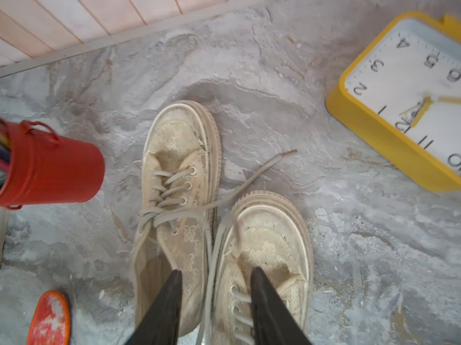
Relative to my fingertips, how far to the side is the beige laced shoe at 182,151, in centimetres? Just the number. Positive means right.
-4.4

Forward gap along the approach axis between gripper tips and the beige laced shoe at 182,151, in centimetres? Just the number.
14.8

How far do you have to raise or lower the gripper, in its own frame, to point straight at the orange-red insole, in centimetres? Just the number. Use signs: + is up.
-24.4

